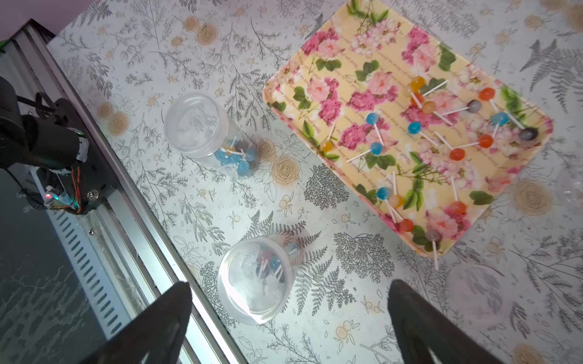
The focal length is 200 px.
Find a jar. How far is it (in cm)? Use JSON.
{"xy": [201, 132], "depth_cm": 17.8}
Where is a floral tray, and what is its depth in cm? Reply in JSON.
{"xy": [349, 75], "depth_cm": 29.1}
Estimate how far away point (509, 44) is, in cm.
27.2
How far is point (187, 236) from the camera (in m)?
0.286
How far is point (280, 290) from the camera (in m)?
0.148
